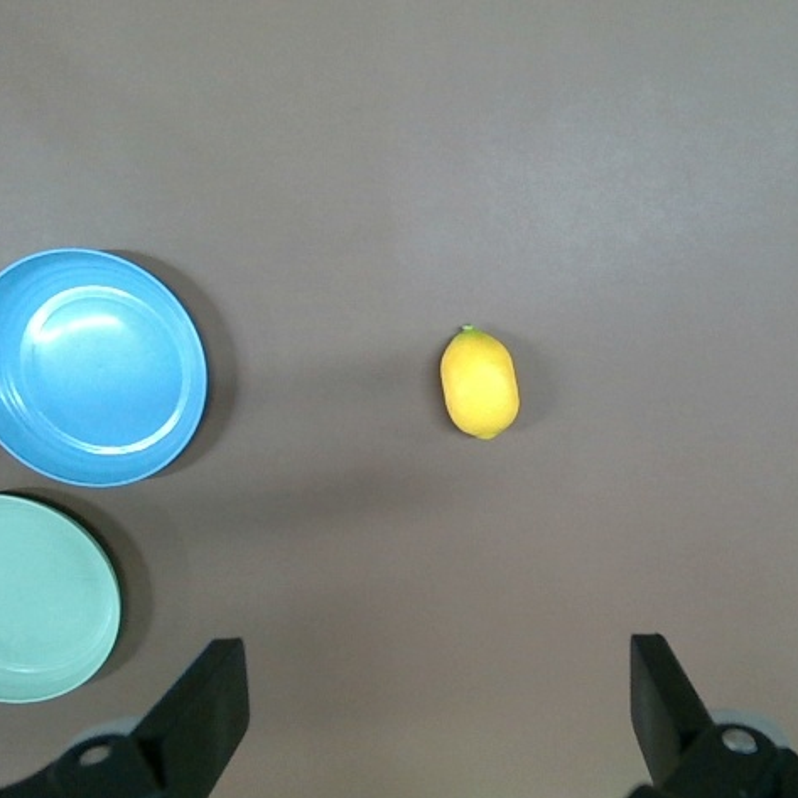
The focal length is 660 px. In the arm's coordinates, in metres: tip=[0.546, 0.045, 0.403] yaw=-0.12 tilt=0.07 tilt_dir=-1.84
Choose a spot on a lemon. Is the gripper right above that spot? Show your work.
Lemon: pixel (481, 392)
Spot straight below the gripper: (469, 401)
Offset right in the image ≈ 0.009 m
Offset up in the image ≈ 0.007 m
Image right, in the arm's axes = (cos(yaw), sin(yaw)) = (cos(-0.12), sin(-0.12)) = (0.993, -0.120)
Image up, in the arm's axes = (-sin(yaw), cos(yaw)) = (0.120, 0.993)
Move = offset right × image right + offset up × image up = 0.009 × (0.993, -0.120) + 0.007 × (0.120, 0.993) = (0.010, 0.006) m
Goal = tip + move = (0.546, 0.045) + (0.010, 0.006) = (0.556, 0.051) m
Length of the move = √(0.010² + 0.006²) = 0.012 m
Lined up (within 0.02 m)? 0.012 < 0.02, so yes
